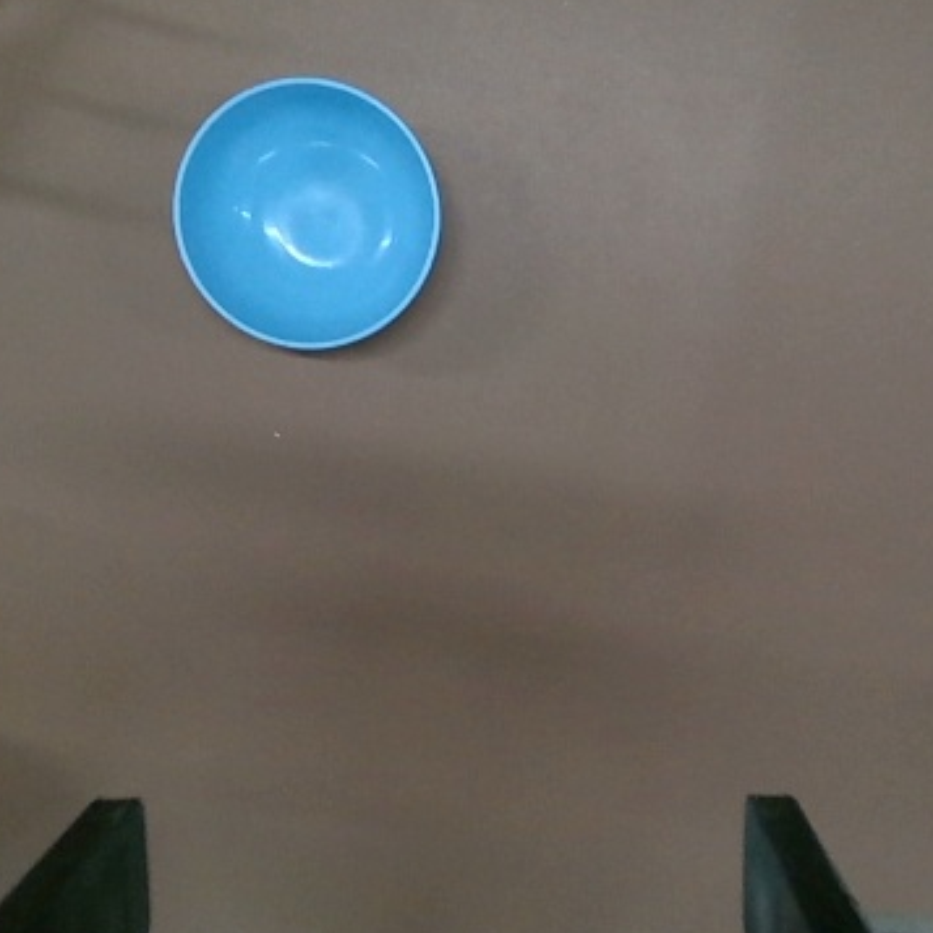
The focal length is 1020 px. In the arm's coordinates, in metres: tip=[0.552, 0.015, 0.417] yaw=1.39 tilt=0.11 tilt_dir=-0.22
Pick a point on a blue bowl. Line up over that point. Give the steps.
Blue bowl: at (304, 194)
Where the gripper would land: (498, 400)
Gap right in the picture ≈ -0.103 m
Gap up in the picture ≈ 0.116 m
Picture right, in the arm's axes = (cos(yaw), sin(yaw)) = (cos(1.39), sin(1.39)) = (0.180, 0.984)
Picture up, in the arm's axes = (-sin(yaw), cos(yaw)) = (-0.984, 0.180)
Move = gap right × picture right + gap up × picture up = -0.103 × (0.180, 0.984) + 0.116 × (-0.984, 0.180) = (-0.133, -0.080) m
New position = tip + move = (0.552, 0.015) + (-0.133, -0.080) = (0.419, -0.065) m
Length of the move = √((-0.133)² + (-0.080)²) = 0.155 m
Lined up before moving (within 0.02 m)? 0.155 ≥ 0.02, so no
